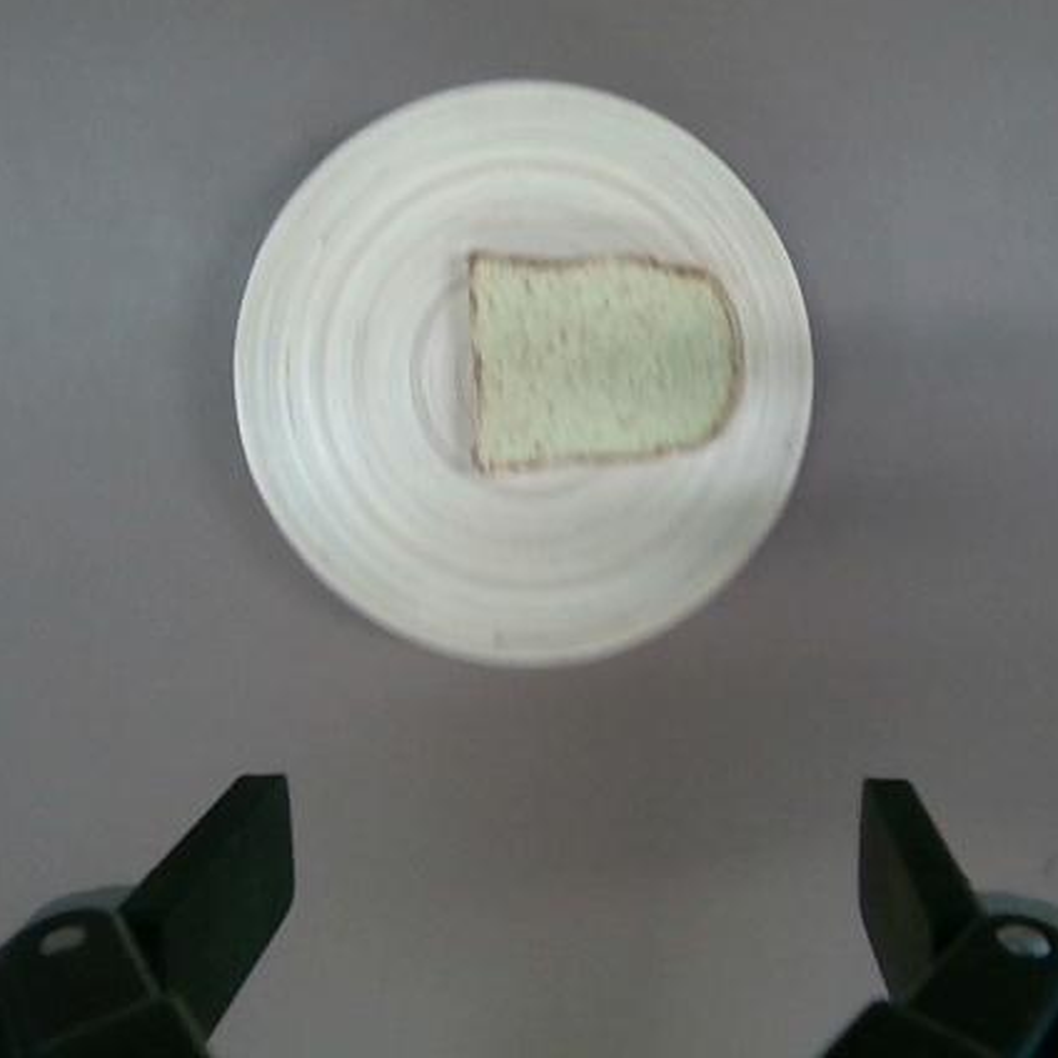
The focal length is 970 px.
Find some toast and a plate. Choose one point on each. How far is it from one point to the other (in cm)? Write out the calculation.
Toast: pixel (600, 358), depth ≈ 53.7 cm
Plate: pixel (358, 460), depth ≈ 52.5 cm
Difference in the image plane ≈ 14.3 cm
Depth difference = 53.7 − 52.5 = 1.2 cm
Total distance = √(difference in the image plane² + depth difference²) = √(14.3² + 1.2²) = 14.4 cm
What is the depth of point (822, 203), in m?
0.567
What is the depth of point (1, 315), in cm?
49.0
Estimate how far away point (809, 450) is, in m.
0.591
